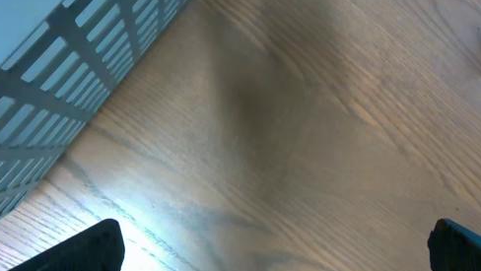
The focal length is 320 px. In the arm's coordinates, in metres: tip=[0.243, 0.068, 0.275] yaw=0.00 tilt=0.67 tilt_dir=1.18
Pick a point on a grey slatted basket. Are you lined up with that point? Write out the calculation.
Grey slatted basket: at (22, 117)
Where the gripper would land if lowered vertically: (199, 190)
Error right in the image ~ -0.114 m
Error up in the image ~ 0.049 m
Image right, in the arm's axes = (cos(yaw), sin(yaw)) = (cos(0.00), sin(0.00)) = (1.000, 0.000)
Image up, in the arm's axes = (-sin(yaw), cos(yaw)) = (0.000, 1.000)
Move = error right * image right + error up * image up = -0.114 * (1.000, 0.000) + 0.049 * (0.000, 1.000) = (-0.114, 0.049) m
New position = tip + move = (0.243, 0.068) + (-0.114, 0.049) = (0.129, 0.117) m
Distance to move = sqrt((-0.114)**2 + 0.049**2) = 0.124 m
Lined up (within 0.02 m)? 0.124 >= 0.02, so no
